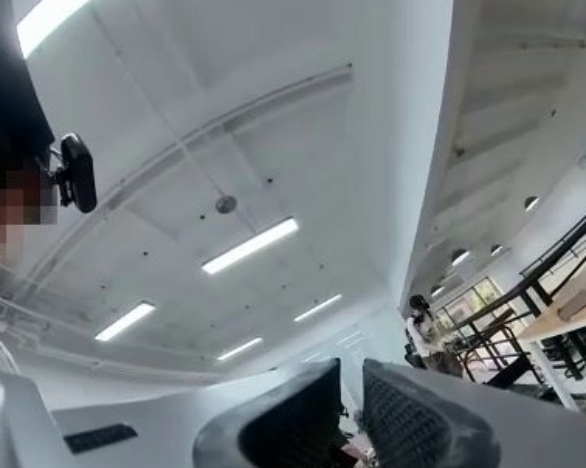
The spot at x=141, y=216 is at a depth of 111.2 in.
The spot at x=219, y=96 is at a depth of 81.1 in.
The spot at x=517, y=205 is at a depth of 215.9 in.
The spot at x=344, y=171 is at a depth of 134.9 in.
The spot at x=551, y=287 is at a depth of 191.3 in.
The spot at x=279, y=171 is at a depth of 121.6 in.
